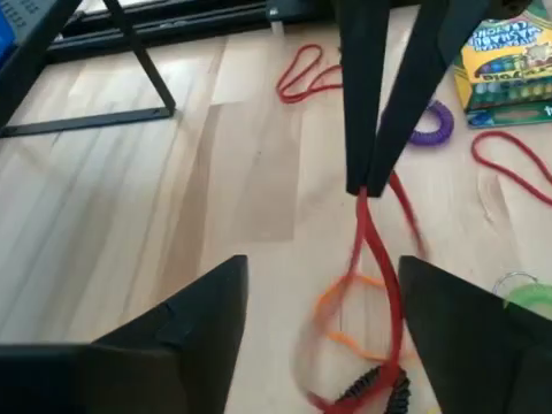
dist the point at (549, 169) to the point at (406, 286)? I need it in centimeters. A rough figure will do. Number only.
21
dist the point at (112, 39) to the point at (358, 120)? I need it in centimeters. A rough figure will do. Number only.
45
dist the point at (331, 260) to the point at (119, 90)? I need it in centimeters. A rough figure will do. Number only.
32
Let me know the depth of the point at (406, 286). I need it in centimeters. A rough figure will do. Number only.
10
Check whether the distance from the camera to the point at (331, 260) exceeds 10 centimeters.
yes
